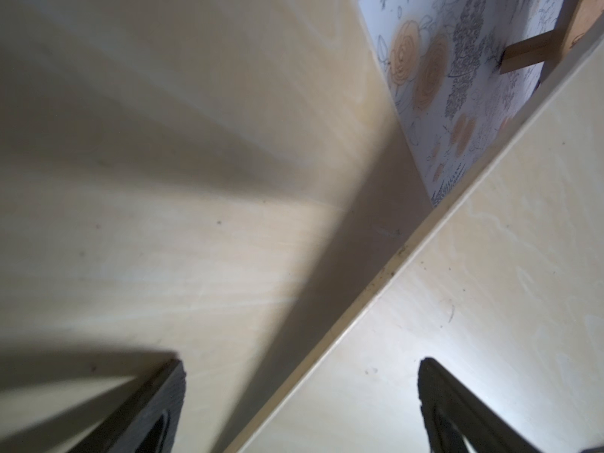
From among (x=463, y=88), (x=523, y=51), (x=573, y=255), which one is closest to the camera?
(x=573, y=255)

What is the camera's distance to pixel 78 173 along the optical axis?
2.01 inches

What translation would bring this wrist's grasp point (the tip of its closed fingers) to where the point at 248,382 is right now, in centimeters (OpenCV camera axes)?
(-2.8, 2.8, 4.0)

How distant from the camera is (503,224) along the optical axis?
0.146 meters

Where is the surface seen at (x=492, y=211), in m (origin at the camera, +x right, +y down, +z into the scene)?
(0.103, -0.008, 0.139)

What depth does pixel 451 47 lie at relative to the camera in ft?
0.532

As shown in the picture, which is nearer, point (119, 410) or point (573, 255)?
point (119, 410)

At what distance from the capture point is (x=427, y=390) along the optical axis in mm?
85

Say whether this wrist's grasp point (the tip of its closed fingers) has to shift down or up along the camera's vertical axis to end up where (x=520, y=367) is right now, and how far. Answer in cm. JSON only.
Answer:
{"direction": "down", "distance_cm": 5.8}

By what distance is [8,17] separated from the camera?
0.038 metres

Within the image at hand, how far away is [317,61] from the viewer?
0.272 feet

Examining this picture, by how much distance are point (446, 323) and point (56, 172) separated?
19.0cm

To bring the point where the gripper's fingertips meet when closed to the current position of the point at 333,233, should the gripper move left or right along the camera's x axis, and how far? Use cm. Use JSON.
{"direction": "right", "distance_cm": 1.8}

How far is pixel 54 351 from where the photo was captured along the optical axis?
2.41 inches

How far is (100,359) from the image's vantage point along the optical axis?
0.231ft

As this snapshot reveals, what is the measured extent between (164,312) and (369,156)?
0.360 feet

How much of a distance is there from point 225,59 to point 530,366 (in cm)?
30.0

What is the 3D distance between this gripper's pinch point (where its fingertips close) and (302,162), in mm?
72

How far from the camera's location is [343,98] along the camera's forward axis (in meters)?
0.098

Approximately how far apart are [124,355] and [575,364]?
1.189ft

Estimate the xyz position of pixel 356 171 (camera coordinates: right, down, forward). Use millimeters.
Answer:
(27, -26, 127)

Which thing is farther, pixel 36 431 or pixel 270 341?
pixel 270 341

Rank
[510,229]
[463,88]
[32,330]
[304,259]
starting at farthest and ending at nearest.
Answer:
[463,88]
[510,229]
[304,259]
[32,330]

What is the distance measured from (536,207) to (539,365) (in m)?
0.154

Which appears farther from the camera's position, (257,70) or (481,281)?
(481,281)

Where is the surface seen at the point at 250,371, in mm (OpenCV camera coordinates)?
(-27, 70, 132)

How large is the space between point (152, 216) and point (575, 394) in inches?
16.23
